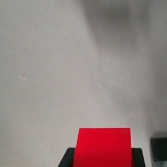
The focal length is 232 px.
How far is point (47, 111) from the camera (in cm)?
25.9
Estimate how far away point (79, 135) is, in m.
0.15
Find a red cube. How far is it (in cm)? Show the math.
Position in the image: (103, 163)
Opposite edges: (72, 165), (133, 165)
Span in pixels = 133 − 72 = 61 px
Real span ≈ 3.6 cm
Depth = focal length × real span / span in pixels = 232 × 3.6 / 61 = 13.7 cm
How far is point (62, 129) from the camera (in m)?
0.28
